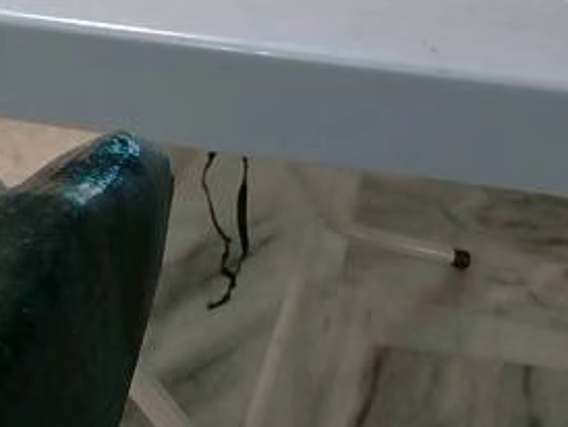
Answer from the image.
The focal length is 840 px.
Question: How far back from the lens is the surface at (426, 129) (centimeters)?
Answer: 25.1

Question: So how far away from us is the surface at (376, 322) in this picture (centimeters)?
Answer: 109.6

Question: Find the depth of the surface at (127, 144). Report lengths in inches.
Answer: 3.9

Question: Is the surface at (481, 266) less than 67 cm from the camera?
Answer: Nope.

